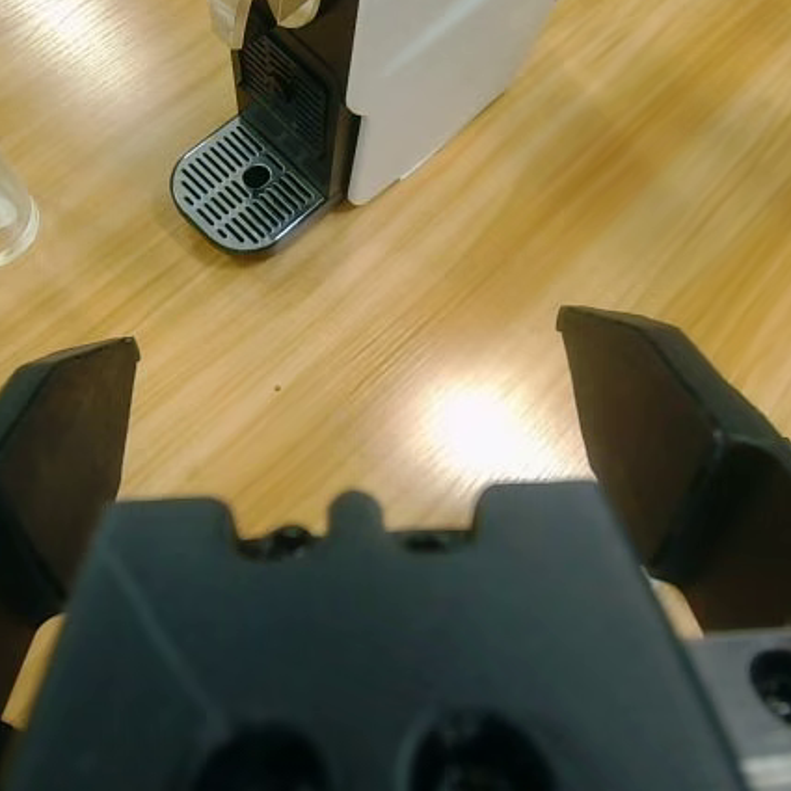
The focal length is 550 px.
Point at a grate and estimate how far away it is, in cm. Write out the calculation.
Pixel: (237, 190)
Endpoints: (197, 147), (284, 234)
Size in the image = sqrt((284 - 197)**2 + (234 - 147)**2) = 123 px
Real size ~ 8.1 cm
Distance from the camera = focal length * real size / size in the image = 550 * 8.1 / 123 = 36.2 cm
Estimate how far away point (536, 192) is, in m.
0.409
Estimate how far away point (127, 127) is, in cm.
38.6
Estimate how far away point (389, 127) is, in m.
0.317
